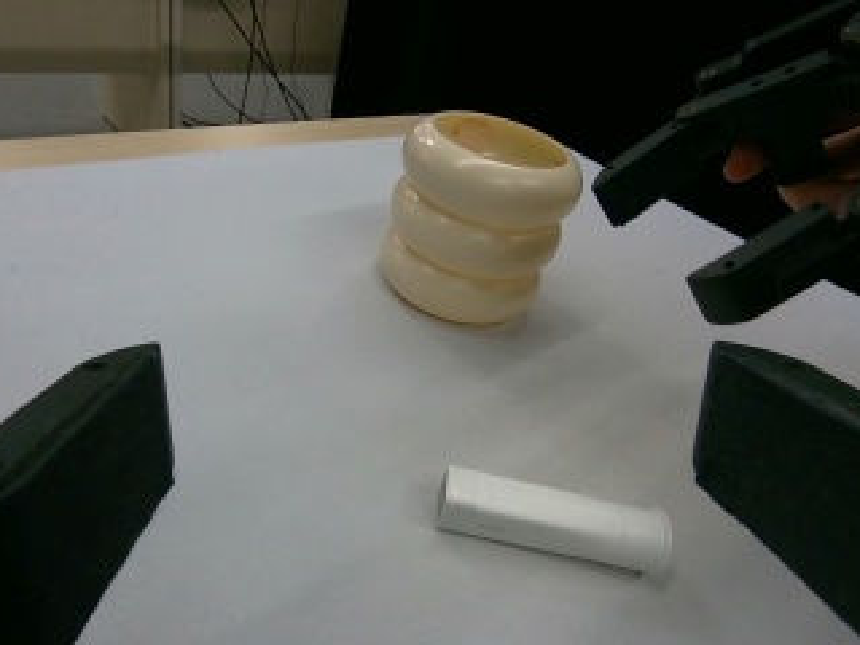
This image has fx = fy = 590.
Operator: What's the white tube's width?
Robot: 0.023 meters
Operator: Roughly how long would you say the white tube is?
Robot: 0.091 meters
